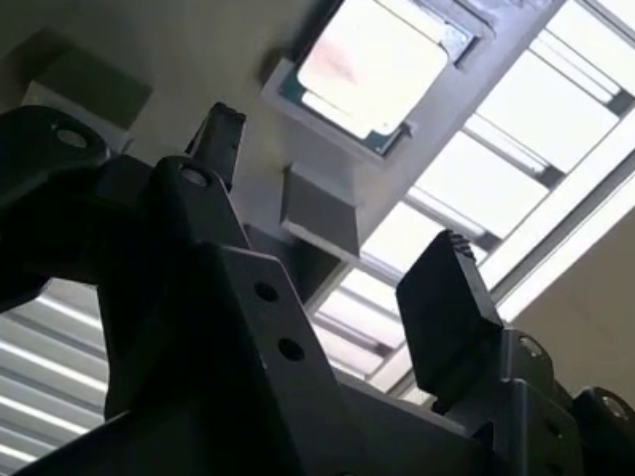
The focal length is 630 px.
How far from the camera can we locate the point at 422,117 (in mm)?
240

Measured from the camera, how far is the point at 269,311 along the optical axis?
0.083 meters

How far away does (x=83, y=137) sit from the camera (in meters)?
0.104

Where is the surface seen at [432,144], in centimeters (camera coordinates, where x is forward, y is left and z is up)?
(24.8, -4.5, 3.7)

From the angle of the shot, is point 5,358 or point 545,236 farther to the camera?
point 5,358

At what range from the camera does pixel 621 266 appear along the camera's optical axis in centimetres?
132.7

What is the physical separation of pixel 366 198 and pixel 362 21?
78 millimetres

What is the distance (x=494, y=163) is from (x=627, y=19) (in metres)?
0.072

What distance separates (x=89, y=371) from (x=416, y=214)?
0.187 metres

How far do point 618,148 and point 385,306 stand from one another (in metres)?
0.124

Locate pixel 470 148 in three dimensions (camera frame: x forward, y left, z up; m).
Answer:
(0.259, -0.063, 0.037)

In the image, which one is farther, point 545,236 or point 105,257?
point 545,236

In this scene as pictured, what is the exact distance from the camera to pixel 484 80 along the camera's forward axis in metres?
0.233

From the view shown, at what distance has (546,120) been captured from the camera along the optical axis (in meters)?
0.252

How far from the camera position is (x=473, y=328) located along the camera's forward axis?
12.8 centimetres

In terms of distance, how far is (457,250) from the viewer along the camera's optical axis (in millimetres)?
148

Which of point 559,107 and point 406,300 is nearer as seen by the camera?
point 406,300
